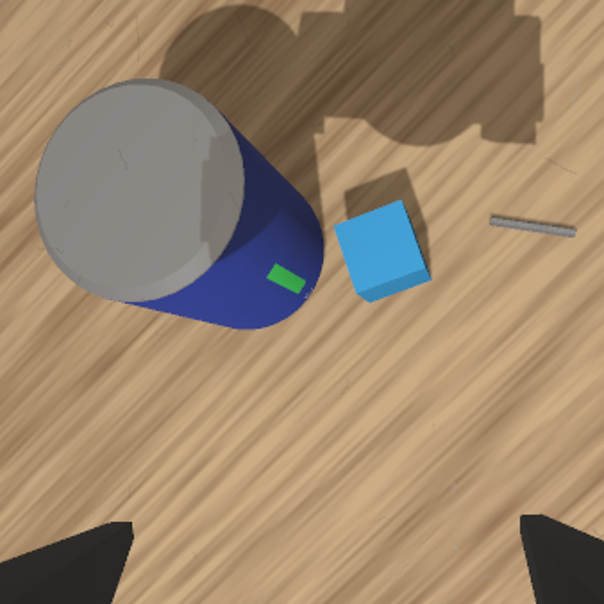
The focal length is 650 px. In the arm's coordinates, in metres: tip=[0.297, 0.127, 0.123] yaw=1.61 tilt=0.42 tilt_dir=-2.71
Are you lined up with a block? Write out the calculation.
Block: at (383, 252)
Going straight down, the gripper lands at: (425, 443)
Gap right in the picture ≈ -0.012 m
Gap up in the picture ≈ 0.082 m
Picture right, in the arm's axes = (cos(yaw), sin(yaw)) = (cos(1.61), sin(1.61)) = (-0.039, 0.999)
Picture up, in the arm's axes = (-sin(yaw), cos(yaw)) = (-0.999, -0.039)
Move = gap right × picture right + gap up × picture up = -0.012 × (-0.039, 0.999) + 0.082 × (-0.999, -0.039) = (-0.081, -0.015) m
Goal = tip + move = (0.297, 0.127) + (-0.081, -0.015) = (0.216, 0.112) m
Length of the move = √((-0.081)² + (-0.015)²) = 0.082 m
Lined up (within 0.02 m)? 0.082 ≥ 0.02, so no
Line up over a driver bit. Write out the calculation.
Driver bit: at (533, 227)
Going straight down, the gripper lands at: (425, 443)
Gap right in the picture ≈ 0.052 m
Gap up in the picture ≈ 0.095 m
Picture right, in the arm's axes = (cos(yaw), sin(yaw)) = (cos(1.61), sin(1.61)) = (-0.039, 0.999)
Picture up, in the arm's axes = (-sin(yaw), cos(yaw)) = (-0.999, -0.039)
Move = gap right × picture right + gap up × picture up = 0.052 × (-0.039, 0.999) + 0.095 × (-0.999, -0.039) = (-0.097, 0.048) m
Goal = tip + move = (0.297, 0.127) + (-0.097, 0.048) = (0.200, 0.175) m
Length of the move = √((-0.097)² + 0.048²) = 0.108 m
Lined up to begin with (within 0.02 m)? 0.108 ≥ 0.02, so no
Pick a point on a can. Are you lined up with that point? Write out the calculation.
Can: at (174, 209)
Going straight down, the gripper lands at: (425, 443)
Gap right in the picture ≈ -0.066 m
Gap up in the picture ≈ 0.083 m
Picture right, in the arm's axes = (cos(yaw), sin(yaw)) = (cos(1.61), sin(1.61)) = (-0.039, 0.999)
Picture up, in the arm's axes = (-sin(yaw), cos(yaw)) = (-0.999, -0.039)
Move = gap right × picture right + gap up × picture up = -0.066 × (-0.039, 0.999) + 0.083 × (-0.999, -0.039) = (-0.080, -0.069) m
Goal = tip + move = (0.297, 0.127) + (-0.080, -0.069) = (0.217, 0.058) m
Length of the move = √((-0.080)² + (-0.069)²) = 0.106 m
Lined up (within 0.02 m)? 0.106 ≥ 0.02, so no
